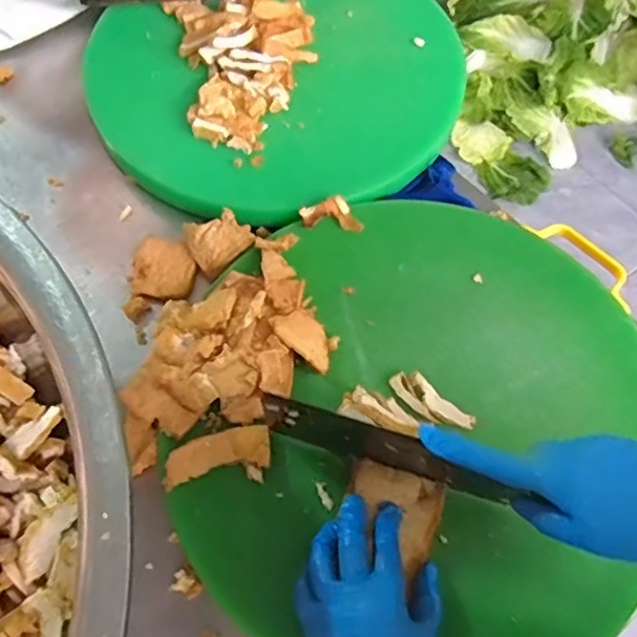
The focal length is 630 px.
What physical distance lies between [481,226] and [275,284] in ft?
0.67

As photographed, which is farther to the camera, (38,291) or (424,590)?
(424,590)

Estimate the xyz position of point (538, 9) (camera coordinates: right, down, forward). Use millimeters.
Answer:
(638, -895, 1841)

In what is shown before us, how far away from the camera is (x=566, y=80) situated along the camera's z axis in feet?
5.93

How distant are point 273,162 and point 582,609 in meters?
0.46

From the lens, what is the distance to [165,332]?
52.7cm

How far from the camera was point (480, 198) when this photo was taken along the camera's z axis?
64.0 centimetres

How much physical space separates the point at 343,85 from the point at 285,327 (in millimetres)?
293

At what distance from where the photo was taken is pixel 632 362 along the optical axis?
1.770ft

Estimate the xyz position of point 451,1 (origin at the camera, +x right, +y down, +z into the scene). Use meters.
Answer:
(0.415, -0.989, 1.976)

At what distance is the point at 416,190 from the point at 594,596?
15.23 inches

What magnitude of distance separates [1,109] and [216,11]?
0.26 metres

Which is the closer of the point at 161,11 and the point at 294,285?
the point at 294,285

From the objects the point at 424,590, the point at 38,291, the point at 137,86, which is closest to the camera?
the point at 38,291

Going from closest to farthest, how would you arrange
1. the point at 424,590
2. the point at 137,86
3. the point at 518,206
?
the point at 424,590 → the point at 137,86 → the point at 518,206

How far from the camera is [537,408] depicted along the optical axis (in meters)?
0.52

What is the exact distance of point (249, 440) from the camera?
1.622 feet

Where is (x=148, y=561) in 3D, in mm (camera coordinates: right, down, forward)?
(-131, 188, 488)

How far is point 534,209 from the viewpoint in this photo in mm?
1687

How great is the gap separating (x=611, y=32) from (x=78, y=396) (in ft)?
6.40

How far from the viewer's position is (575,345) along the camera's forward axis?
21.56 inches

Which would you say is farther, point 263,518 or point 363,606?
point 263,518

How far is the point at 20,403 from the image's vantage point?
0.47 m
